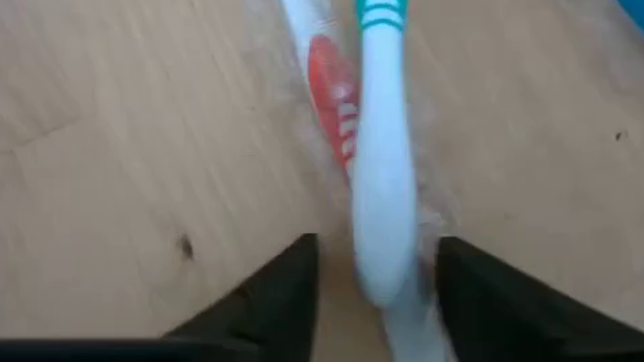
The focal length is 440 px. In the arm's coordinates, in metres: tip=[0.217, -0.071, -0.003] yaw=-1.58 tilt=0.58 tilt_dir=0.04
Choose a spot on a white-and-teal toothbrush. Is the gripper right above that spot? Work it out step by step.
White-and-teal toothbrush: at (381, 174)
Spot straight below the gripper: (375, 249)
Gap right in the picture ≈ 0.000 m
Gap up in the picture ≈ 0.015 m
Picture right, in the arm's axes = (cos(yaw), sin(yaw)) = (cos(-1.58), sin(-1.58)) = (-0.009, -1.000)
Picture up, in the arm's axes = (-sin(yaw), cos(yaw)) = (1.000, -0.009)
Move = gap right * picture right + gap up * picture up = 0.000 * (-0.009, -1.000) + 0.015 * (1.000, -0.009) = (0.015, 0.000) m
Goal = tip + move = (0.217, -0.071) + (0.015, 0.000) = (0.232, -0.071) m
Distance to move = sqrt(0.015^2 + 0.000^2) = 0.015 m
Lined up (within 0.02 m)? 0.015 < 0.02, so yes
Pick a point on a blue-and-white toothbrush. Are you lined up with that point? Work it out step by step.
Blue-and-white toothbrush: at (636, 3)
Spot straight below the gripper: (375, 249)
Gap right in the picture ≈ 0.069 m
Gap up in the picture ≈ 0.063 m
Picture right, in the arm's axes = (cos(yaw), sin(yaw)) = (cos(-1.58), sin(-1.58)) = (-0.009, -1.000)
Picture up, in the arm's axes = (-sin(yaw), cos(yaw)) = (1.000, -0.009)
Move = gap right * picture right + gap up * picture up = 0.069 * (-0.009, -1.000) + 0.063 * (1.000, -0.009) = (0.062, -0.070) m
Goal = tip + move = (0.217, -0.071) + (0.062, -0.070) = (0.279, -0.141) m
Distance to move = sqrt(0.062^2 + (-0.070)^2) = 0.094 m
Lined up (within 0.02 m)? 0.094 >= 0.02, so no
